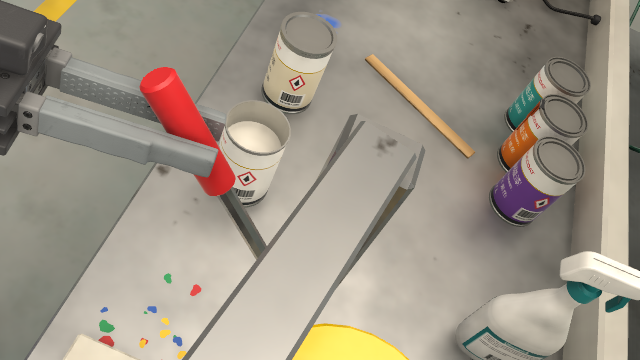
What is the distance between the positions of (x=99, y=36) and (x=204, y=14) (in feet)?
1.314

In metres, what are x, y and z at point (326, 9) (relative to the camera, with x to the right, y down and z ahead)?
(0.012, -0.324, 1.159)

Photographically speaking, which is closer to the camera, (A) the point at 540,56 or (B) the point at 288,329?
(B) the point at 288,329

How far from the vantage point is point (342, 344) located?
0.288 meters

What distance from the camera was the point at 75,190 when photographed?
1.747m

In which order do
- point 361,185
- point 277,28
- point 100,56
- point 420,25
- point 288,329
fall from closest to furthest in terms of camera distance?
1. point 288,329
2. point 361,185
3. point 277,28
4. point 420,25
5. point 100,56

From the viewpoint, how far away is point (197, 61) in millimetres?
2146

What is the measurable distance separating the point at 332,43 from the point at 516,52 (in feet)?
1.742

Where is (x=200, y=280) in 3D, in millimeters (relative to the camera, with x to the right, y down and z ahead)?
(-155, 130, 791)

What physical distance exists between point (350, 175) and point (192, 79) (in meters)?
1.926

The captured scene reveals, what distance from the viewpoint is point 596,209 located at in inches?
38.45

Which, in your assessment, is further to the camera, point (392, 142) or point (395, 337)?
point (395, 337)

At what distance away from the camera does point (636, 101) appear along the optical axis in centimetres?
173.9

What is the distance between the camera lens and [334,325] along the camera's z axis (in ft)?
0.961

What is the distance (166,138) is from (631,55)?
1.868 metres

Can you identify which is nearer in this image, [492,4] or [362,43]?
[362,43]

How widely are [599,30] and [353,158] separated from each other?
1.236 meters

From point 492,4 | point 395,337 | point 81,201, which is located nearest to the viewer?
point 395,337

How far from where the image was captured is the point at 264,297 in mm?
214

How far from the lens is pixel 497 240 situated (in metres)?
0.972

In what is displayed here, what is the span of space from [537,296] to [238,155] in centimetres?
40.5

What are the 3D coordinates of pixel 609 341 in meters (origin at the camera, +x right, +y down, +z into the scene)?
(0.387, 0.216, 0.815)

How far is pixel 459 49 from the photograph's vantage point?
121.0 cm
